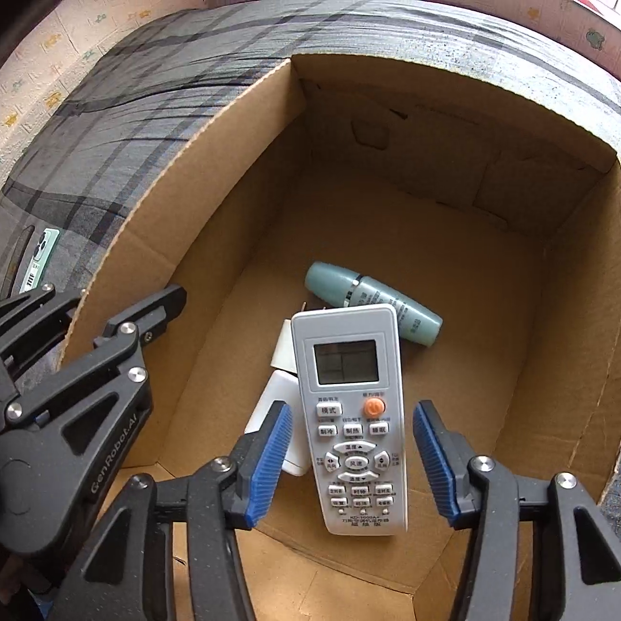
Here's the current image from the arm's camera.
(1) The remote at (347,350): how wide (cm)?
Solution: 4.5 cm
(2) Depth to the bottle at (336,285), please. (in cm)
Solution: 17.2 cm
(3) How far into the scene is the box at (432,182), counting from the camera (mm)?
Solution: 195 mm
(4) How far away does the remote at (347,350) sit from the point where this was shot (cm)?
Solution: 12.4 cm
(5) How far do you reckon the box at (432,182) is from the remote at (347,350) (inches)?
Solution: 6.0 in
